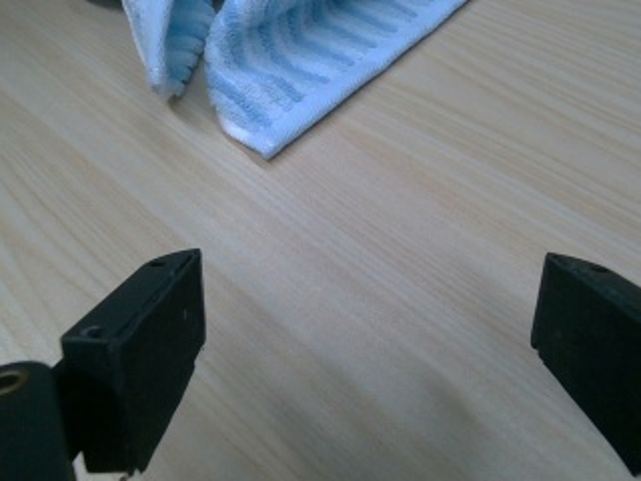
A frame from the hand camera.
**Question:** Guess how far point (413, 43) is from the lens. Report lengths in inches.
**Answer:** It's roughly 8.3 in from the lens.

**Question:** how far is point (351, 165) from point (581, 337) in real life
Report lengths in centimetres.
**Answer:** Around 10.7 cm.

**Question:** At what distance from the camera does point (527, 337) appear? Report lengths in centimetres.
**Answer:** 13.3 cm or so.

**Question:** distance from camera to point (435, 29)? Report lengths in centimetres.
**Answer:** Close to 22.0 cm.

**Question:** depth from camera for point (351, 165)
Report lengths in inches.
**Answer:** Approximately 6.7 in.

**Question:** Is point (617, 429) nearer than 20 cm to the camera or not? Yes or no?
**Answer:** Yes.

